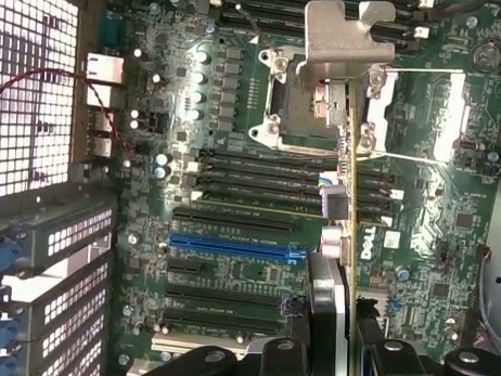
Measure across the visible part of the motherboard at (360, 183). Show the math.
Real size ~ 28.8 cm
Edges: (116, 153), (493, 200)
Size in pixels = sqrt((493 - 116)**2 + (200 - 153)**2) = 380 px
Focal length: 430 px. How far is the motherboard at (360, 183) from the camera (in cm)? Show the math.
Distance from the camera = focal length * real size / size in pixels = 430 * 28.8 / 380 = 32.6 cm
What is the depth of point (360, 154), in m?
0.319
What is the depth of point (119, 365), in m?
0.339
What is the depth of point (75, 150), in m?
0.285
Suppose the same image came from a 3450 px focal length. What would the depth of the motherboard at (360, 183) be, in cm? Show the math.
Distance from the camera = focal length * real size / size in pixels = 3450 * 28.8 / 380 = 261.5 cm
